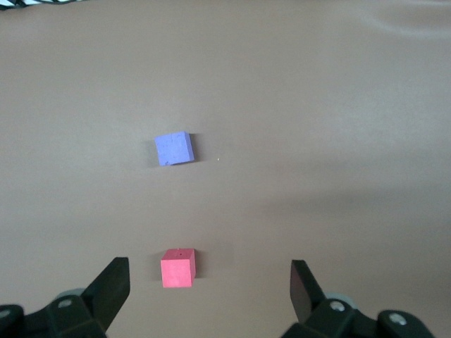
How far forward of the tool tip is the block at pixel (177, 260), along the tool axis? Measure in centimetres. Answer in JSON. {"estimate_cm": 37.4}
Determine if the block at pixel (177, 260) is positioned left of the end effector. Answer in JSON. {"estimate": true}
